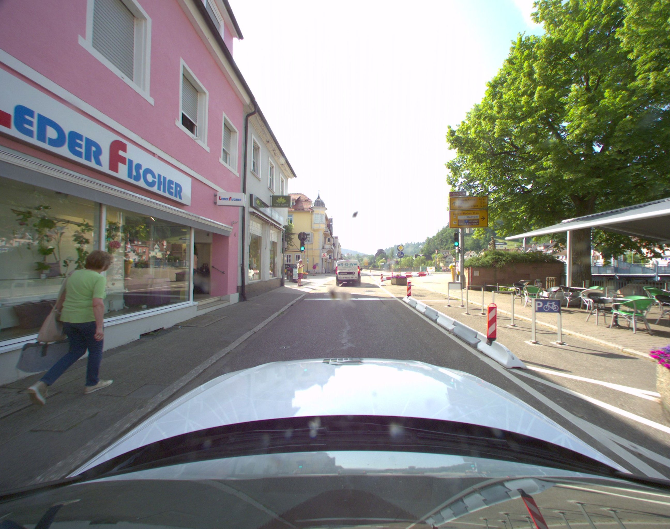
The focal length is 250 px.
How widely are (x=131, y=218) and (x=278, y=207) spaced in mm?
7637

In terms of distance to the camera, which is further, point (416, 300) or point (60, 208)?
point (416, 300)

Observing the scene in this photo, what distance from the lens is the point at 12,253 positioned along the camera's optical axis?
3777mm

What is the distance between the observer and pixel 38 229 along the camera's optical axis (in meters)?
4.11

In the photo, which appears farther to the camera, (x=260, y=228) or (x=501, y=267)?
(x=501, y=267)

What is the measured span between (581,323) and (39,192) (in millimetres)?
11089

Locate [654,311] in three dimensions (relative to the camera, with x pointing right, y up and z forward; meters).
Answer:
(10.65, -1.63, 8.47)

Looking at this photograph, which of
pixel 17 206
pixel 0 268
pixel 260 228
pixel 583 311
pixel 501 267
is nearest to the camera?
pixel 0 268

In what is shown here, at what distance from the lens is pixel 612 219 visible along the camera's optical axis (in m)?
6.01

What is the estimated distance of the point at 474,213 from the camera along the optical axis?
600 inches

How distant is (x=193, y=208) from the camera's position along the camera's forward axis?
669cm

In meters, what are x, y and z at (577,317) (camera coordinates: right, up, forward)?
(6.96, -1.58, 7.33)

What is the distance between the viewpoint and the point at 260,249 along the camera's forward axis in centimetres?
1262

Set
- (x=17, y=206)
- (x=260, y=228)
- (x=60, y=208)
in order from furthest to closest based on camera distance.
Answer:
(x=260, y=228)
(x=60, y=208)
(x=17, y=206)

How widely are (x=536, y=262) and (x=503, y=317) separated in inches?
404

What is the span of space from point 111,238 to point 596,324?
10.9m

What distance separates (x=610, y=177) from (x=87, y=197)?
13.9 meters

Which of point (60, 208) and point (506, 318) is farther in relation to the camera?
point (506, 318)

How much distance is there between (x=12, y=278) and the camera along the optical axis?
380 cm

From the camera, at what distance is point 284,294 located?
39.3ft

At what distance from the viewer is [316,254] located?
4180cm

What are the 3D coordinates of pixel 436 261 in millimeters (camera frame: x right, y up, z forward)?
(15092, 321, 39243)

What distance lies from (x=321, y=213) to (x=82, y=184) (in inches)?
1513
